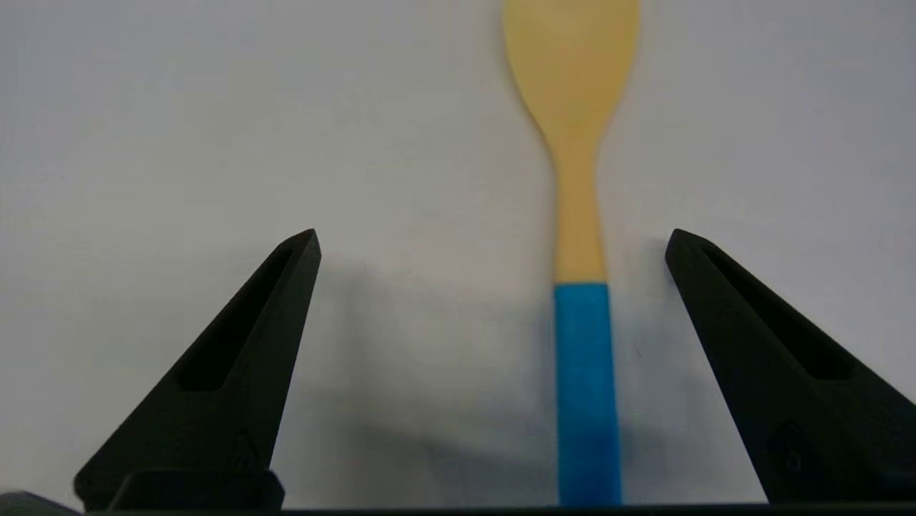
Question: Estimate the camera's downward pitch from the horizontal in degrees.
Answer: 75

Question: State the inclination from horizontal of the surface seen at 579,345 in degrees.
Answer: 8

